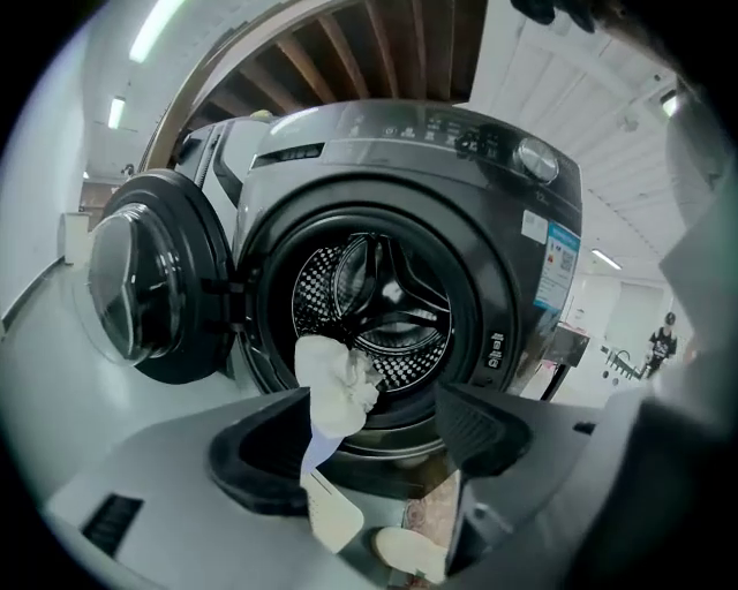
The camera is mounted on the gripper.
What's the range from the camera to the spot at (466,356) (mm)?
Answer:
216 millimeters
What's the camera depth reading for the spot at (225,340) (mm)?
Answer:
281 millimeters
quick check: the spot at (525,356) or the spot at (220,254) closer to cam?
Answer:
the spot at (525,356)
